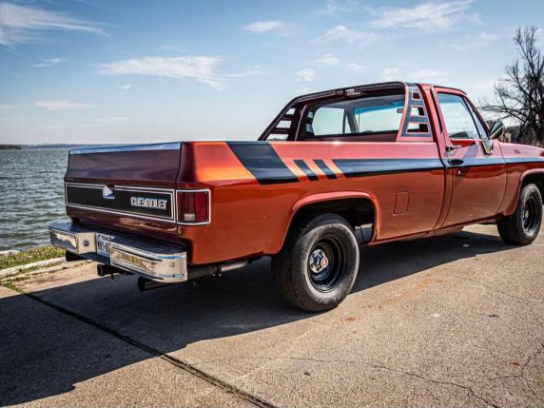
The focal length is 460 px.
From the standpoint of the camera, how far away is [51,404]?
2.44m

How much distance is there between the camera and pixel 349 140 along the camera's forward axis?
16.3 ft

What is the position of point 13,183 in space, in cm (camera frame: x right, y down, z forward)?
(-1831, -148, 3257)

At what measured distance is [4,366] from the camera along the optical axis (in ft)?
9.46

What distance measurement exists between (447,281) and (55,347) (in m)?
3.39

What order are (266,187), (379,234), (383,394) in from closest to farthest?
(383,394), (266,187), (379,234)

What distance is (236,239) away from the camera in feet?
9.91

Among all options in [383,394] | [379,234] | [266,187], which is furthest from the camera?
[379,234]

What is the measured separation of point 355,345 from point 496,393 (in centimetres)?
87

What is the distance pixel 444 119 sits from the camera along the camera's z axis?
4.71 meters

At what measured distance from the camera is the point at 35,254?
6.16 m

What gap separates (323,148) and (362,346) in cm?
144

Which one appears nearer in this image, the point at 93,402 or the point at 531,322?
the point at 93,402

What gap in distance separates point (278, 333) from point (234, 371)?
61cm

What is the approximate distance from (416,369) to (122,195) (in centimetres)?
228

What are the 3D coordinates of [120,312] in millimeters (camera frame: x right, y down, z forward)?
(-1246, 890, 3779)

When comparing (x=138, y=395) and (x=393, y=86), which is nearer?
(x=138, y=395)

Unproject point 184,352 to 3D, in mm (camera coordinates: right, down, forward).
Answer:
(-574, 967, 3003)

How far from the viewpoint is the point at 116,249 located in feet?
10.2

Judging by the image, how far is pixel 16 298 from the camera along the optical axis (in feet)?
13.8

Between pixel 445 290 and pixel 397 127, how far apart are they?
1.61m

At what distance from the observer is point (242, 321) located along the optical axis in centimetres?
350

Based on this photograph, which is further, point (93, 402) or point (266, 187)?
point (266, 187)
